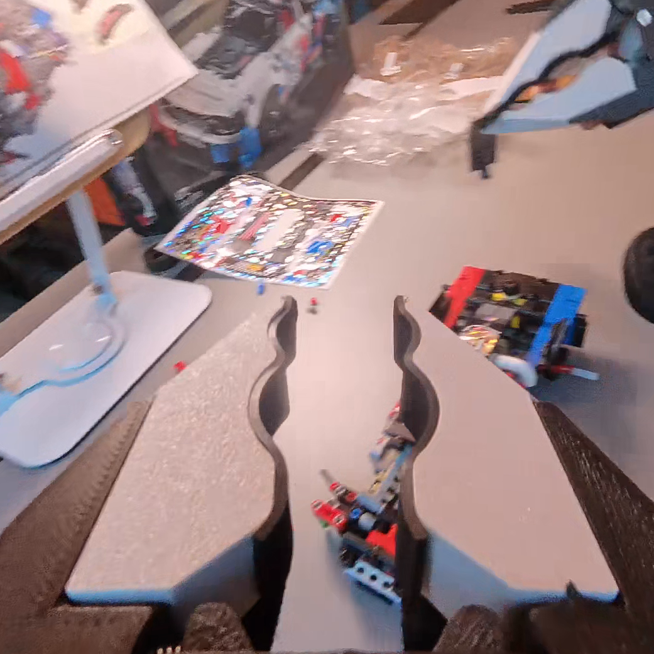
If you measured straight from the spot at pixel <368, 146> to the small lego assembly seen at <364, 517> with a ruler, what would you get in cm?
48.3 cm

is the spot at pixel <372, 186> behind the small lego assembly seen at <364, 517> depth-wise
Yes

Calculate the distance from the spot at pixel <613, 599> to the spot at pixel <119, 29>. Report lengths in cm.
53.7 cm

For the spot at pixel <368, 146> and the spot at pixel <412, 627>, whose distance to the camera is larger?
The spot at pixel <368, 146>

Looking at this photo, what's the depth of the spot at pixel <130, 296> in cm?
54.4 cm

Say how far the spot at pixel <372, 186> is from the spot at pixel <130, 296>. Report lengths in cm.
30.4 cm

